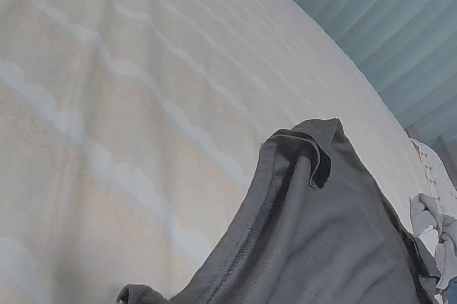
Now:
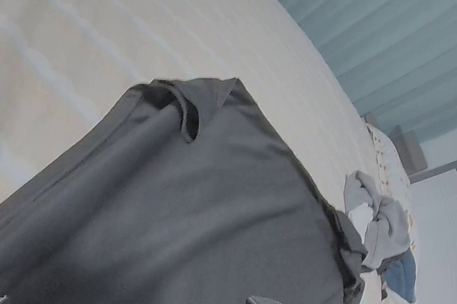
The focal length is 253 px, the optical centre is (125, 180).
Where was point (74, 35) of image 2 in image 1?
[198, 84]
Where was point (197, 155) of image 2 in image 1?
[321, 202]
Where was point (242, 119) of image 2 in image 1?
[339, 157]
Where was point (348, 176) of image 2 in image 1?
[411, 200]
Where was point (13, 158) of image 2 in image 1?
[187, 232]
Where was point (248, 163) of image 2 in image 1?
[352, 204]
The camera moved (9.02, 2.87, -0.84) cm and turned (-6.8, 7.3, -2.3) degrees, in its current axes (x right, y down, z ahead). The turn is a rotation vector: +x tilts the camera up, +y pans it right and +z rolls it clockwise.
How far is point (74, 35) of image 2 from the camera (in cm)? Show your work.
Same point in image 1: (198, 84)
Lens distortion: too large to triangulate
Depth by eye ≈ 21.7 cm
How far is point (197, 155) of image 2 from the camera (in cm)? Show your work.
Same point in image 1: (321, 202)
Lens distortion: too large to triangulate
Depth by eye ≈ 23.6 cm
